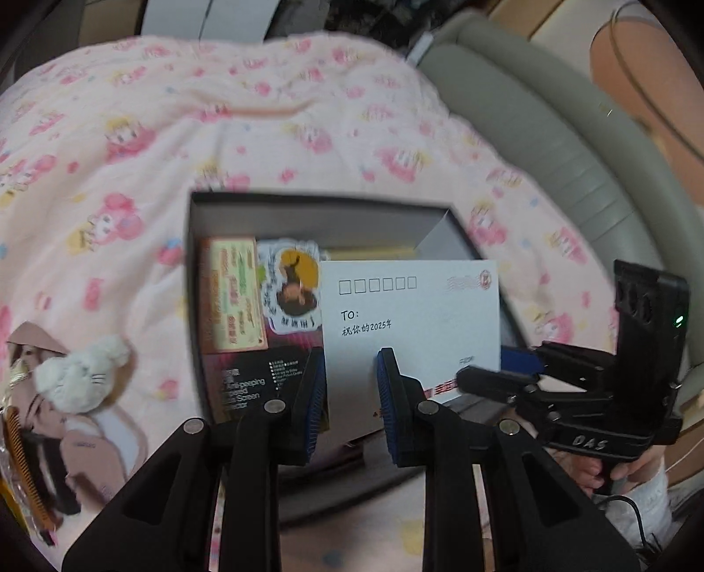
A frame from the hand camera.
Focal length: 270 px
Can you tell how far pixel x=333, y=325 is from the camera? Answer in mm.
118 mm
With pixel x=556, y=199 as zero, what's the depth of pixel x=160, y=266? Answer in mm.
-305 mm
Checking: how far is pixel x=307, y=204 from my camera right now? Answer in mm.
234 mm
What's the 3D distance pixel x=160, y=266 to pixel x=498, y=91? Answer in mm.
1022 mm
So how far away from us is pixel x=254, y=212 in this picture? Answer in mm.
218 mm
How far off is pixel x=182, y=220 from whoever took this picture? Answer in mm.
253 mm
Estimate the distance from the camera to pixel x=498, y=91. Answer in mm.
626 mm
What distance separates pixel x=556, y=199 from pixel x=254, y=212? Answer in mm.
716 mm
